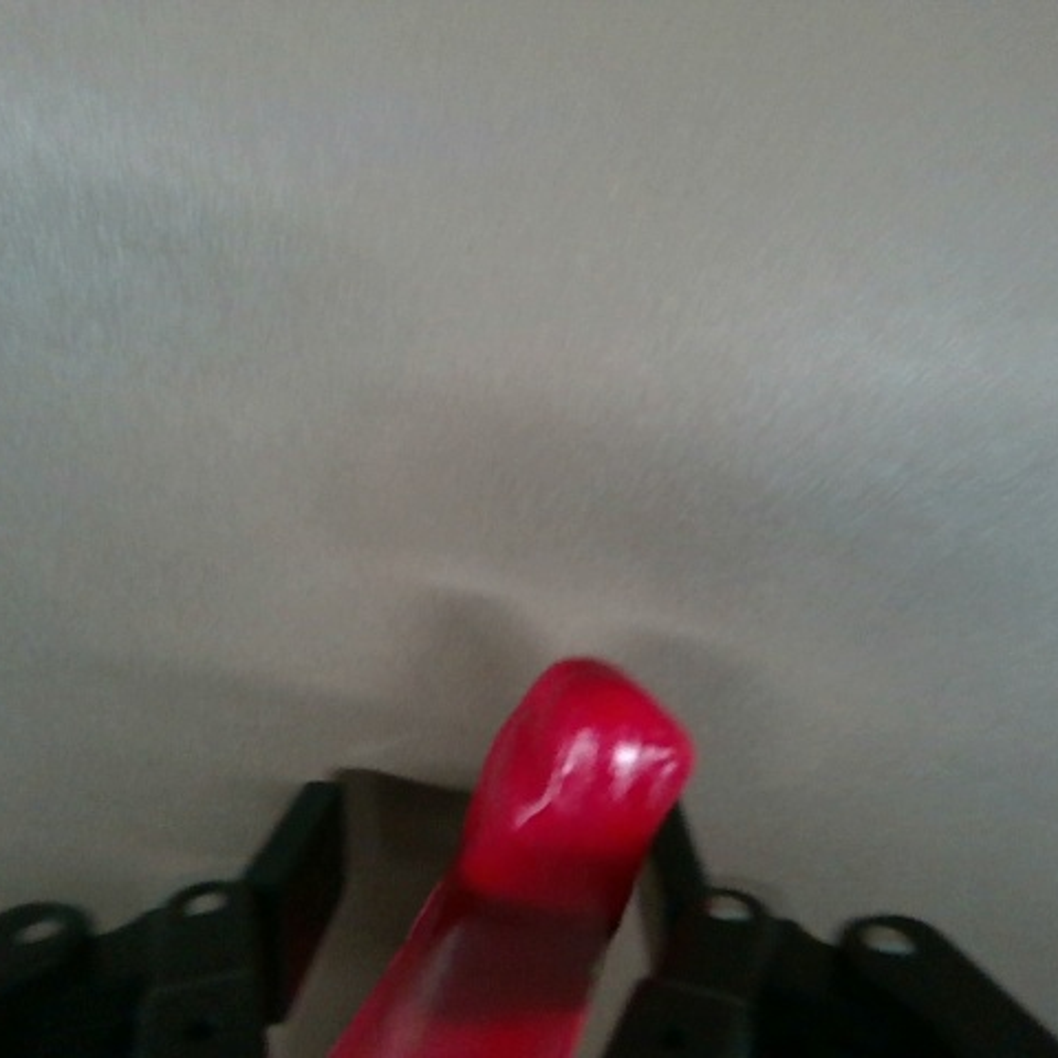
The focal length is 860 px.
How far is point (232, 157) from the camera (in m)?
0.133
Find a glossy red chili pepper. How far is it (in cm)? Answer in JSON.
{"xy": [569, 792], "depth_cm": 12.0}
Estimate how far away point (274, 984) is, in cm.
12.1
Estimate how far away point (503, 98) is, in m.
0.134
